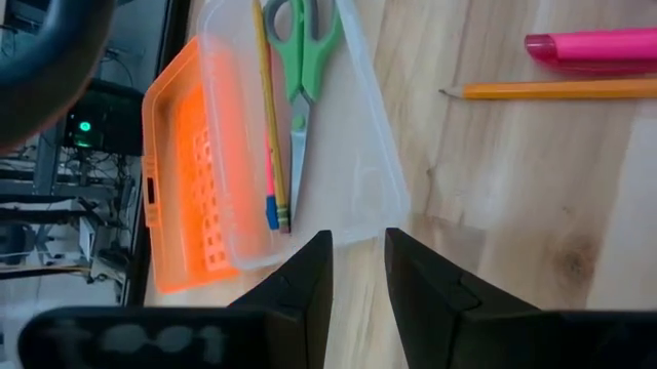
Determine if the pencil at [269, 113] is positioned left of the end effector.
yes

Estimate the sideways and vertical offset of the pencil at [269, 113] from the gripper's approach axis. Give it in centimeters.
Move 5.7 cm to the left and 2.3 cm up.

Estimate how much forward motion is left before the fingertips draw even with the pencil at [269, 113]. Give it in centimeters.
Estimated 15.8 cm.

